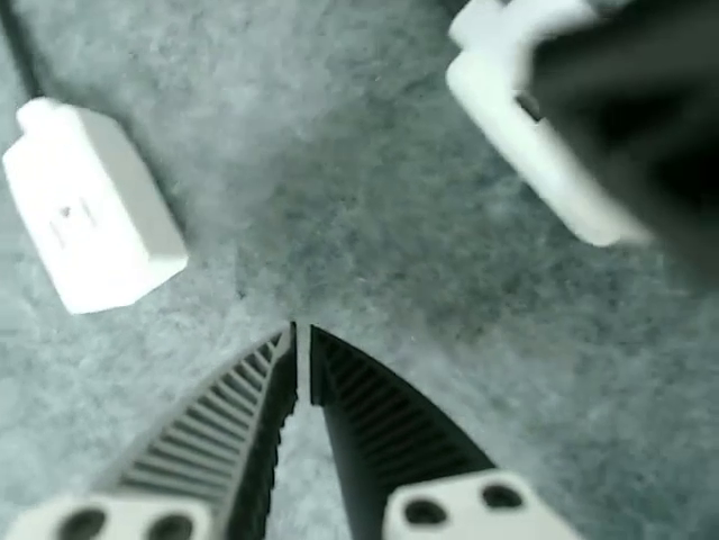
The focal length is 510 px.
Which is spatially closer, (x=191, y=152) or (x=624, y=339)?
(x=624, y=339)

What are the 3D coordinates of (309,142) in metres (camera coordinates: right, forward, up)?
(-0.013, 0.134, 0.034)

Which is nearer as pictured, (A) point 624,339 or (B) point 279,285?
(A) point 624,339

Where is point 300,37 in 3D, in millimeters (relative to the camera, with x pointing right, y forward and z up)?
(-15, 130, 60)

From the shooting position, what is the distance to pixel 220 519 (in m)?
0.071

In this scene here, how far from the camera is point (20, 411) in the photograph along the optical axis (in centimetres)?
17.7

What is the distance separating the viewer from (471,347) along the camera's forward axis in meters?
0.132

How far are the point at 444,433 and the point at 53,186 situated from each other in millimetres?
117

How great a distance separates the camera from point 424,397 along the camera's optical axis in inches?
3.93

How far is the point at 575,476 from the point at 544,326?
1.57 inches

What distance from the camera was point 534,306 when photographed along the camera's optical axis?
12.6cm

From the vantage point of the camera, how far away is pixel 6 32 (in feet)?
0.497

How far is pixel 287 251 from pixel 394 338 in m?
0.038

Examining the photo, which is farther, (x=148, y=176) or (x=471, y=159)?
(x=148, y=176)

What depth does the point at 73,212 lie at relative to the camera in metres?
0.132

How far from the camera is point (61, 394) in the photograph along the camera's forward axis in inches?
6.72

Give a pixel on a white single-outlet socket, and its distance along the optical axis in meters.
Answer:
(91,219), 0.130 meters

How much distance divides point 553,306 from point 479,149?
0.140ft
